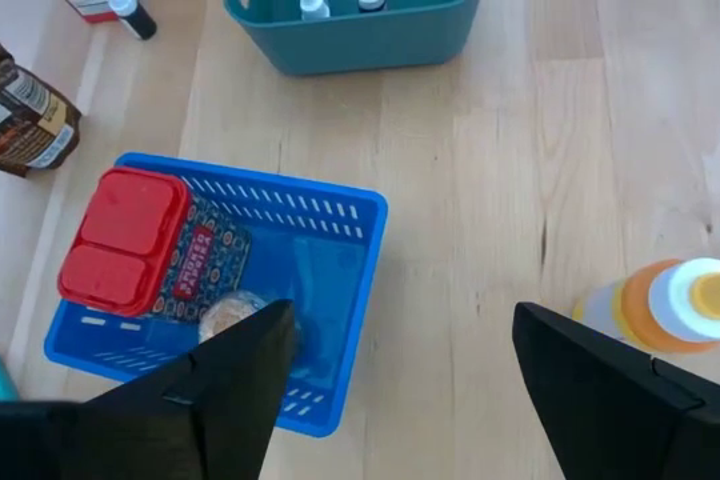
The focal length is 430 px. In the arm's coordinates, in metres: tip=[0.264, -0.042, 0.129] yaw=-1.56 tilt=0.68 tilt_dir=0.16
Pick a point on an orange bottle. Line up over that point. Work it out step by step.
Orange bottle: pixel (679, 300)
Where the gripper would land: (412, 358)
Offset right in the image ≈ 0.091 m
Offset up in the image ≈ 0.011 m
Image right, in the arm's axes = (cos(yaw), sin(yaw)) = (cos(-1.56), sin(-1.56)) = (0.011, -1.000)
Image up, in the arm's axes = (-sin(yaw), cos(yaw)) = (1.000, 0.011)
Move = offset right × image right + offset up × image up = 0.091 × (0.011, -1.000) + 0.011 × (1.000, 0.011) = (0.012, -0.091) m
Target = tip + move = (0.264, -0.042) + (0.012, -0.091) = (0.276, -0.133) m
Distance to move = √(0.012² + (-0.091)²) = 0.092 m
Lined up before moving (within 0.02 m)? 0.092 ≥ 0.02, so no
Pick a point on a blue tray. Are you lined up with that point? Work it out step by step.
Blue tray: pixel (331, 279)
Where the gripper would land: (412, 358)
Offset right in the image ≈ -0.047 m
Offset up in the image ≈ 0.046 m
Image right, in the arm's axes = (cos(yaw), sin(yaw)) = (cos(-1.56), sin(-1.56)) = (0.011, -1.000)
Image up, in the arm's axes = (-sin(yaw), cos(yaw)) = (1.000, 0.011)
Move = offset right × image right + offset up × image up = -0.047 × (0.011, -1.000) + 0.046 × (1.000, 0.011) = (0.045, 0.048) m
Target = tip + move = (0.264, -0.042) + (0.045, 0.048) = (0.309, 0.006) m
Distance to move = √(0.045² + 0.048²) = 0.066 m
Lined up (within 0.02 m)? 0.066 ≥ 0.02, so no
